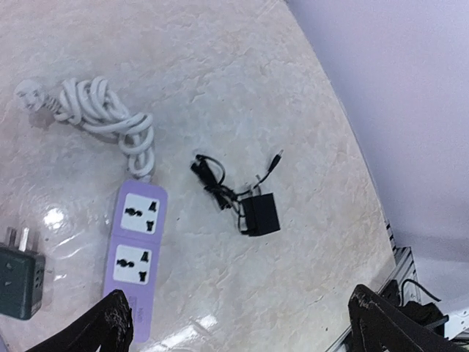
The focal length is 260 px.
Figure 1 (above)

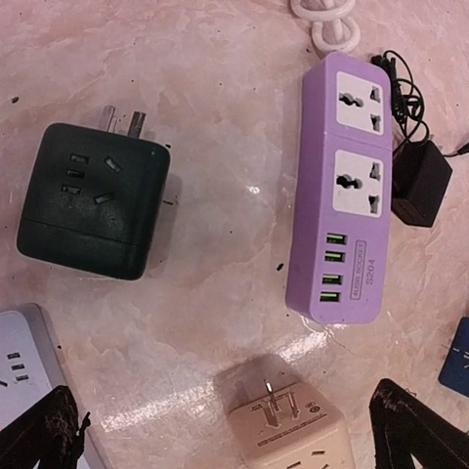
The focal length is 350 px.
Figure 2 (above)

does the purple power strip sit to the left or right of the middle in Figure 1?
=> left
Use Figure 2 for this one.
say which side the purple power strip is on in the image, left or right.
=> right
